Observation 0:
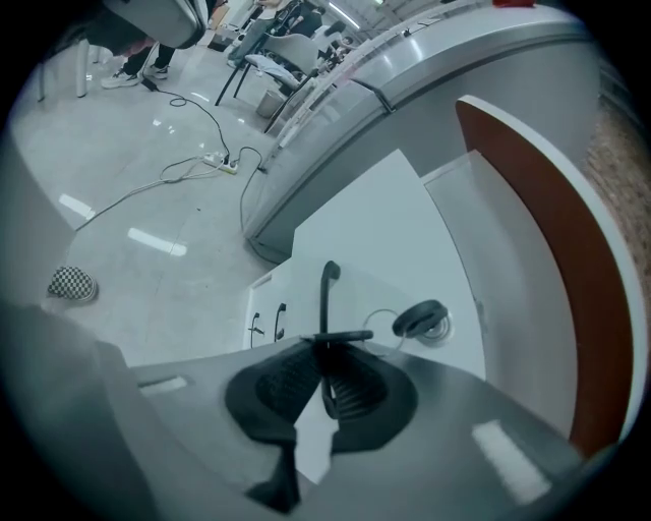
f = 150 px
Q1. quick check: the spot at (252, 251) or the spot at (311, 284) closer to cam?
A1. The spot at (311, 284), it seems.

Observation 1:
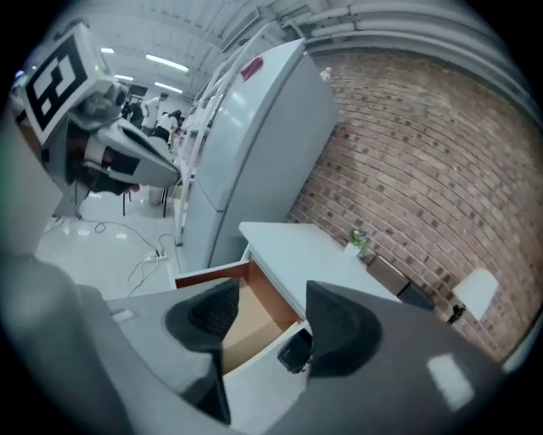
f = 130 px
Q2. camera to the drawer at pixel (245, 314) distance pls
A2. Looks like 40.2 centimetres.

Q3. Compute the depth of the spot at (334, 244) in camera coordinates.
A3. Its depth is about 67.7 centimetres.

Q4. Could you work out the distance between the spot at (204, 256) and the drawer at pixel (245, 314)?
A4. Looks like 39.4 centimetres.

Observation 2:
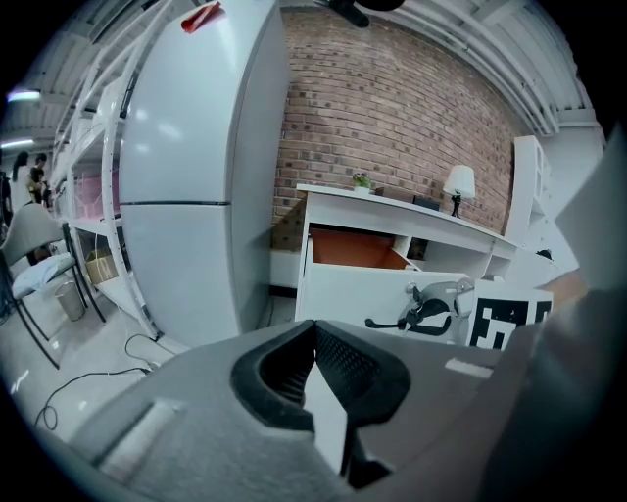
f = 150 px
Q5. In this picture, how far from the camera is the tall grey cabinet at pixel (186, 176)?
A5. It's roughly 29.1 centimetres from the lens.

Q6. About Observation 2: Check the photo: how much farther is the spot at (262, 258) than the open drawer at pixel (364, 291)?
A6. Around 58.7 centimetres deeper.

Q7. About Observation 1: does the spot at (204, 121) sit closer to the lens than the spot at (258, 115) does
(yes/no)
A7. no

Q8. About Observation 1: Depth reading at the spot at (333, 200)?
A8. Estimated at 78.8 centimetres.

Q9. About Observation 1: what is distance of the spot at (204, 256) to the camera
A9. Looks like 64.7 centimetres.

